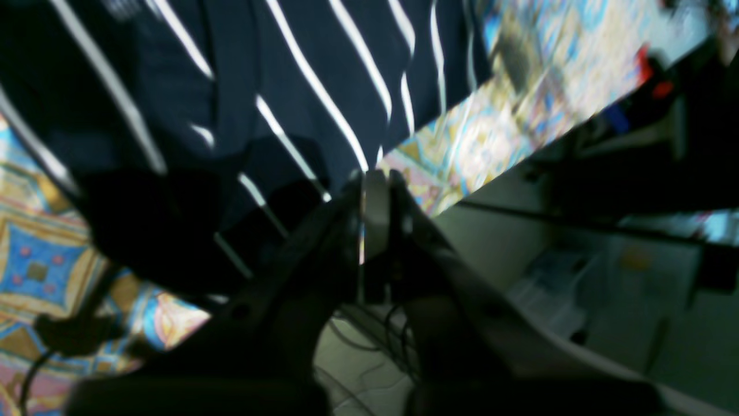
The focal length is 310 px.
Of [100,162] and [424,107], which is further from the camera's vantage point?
[424,107]

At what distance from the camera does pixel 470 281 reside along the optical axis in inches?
2.77

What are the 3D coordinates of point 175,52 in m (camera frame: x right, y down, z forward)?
(-0.088, -0.069, 0.136)

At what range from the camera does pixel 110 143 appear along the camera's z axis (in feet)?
0.43

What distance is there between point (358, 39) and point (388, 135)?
5.9 centimetres

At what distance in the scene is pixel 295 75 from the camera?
6.52 inches

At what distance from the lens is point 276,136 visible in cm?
16.7

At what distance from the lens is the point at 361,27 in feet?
0.59

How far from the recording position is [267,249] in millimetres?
176

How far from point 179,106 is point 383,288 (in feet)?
0.40

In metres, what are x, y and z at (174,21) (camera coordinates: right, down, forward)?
(-0.086, -0.082, 0.133)

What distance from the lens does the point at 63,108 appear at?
12.0 cm

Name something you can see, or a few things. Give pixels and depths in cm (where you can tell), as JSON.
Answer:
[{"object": "tablecloth", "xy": [508, 74]}, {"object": "T-shirt", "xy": [278, 86], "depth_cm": 16.2}]

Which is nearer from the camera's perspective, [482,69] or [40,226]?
[40,226]

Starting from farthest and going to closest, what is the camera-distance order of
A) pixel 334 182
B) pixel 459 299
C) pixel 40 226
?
1. pixel 334 182
2. pixel 40 226
3. pixel 459 299

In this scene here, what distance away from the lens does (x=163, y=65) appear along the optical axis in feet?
0.44

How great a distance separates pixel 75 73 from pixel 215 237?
0.09m

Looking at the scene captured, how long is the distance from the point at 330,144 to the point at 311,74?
39 millimetres
